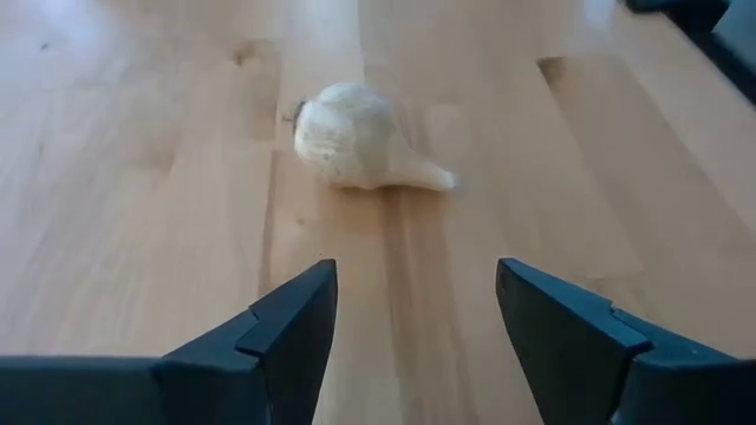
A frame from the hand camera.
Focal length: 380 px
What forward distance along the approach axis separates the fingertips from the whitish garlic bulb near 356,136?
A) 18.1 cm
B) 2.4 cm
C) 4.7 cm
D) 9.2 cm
C)
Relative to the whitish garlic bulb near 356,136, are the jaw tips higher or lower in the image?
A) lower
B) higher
A)
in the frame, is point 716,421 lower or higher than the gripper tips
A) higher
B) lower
B)
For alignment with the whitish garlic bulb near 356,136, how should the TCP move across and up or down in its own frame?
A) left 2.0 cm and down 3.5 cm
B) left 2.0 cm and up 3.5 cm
B)
